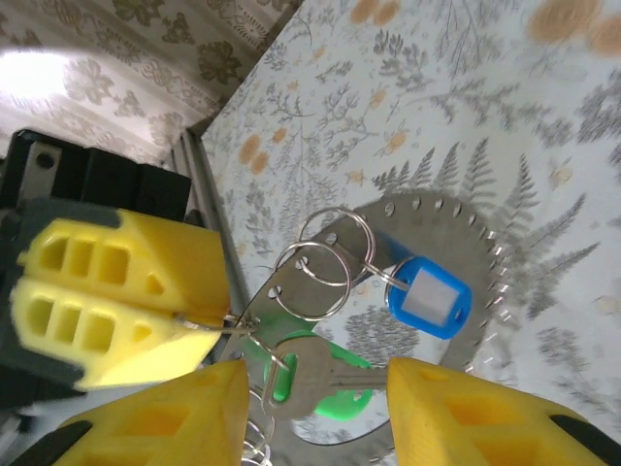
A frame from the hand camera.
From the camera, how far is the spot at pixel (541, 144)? 22.3 centimetres
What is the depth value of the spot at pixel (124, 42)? 53.6 centimetres
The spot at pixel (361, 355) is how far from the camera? 25.6 centimetres
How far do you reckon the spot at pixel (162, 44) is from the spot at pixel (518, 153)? 52.9 centimetres
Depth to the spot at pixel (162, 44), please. 55.5 centimetres
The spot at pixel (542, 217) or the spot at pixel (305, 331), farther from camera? The spot at pixel (542, 217)
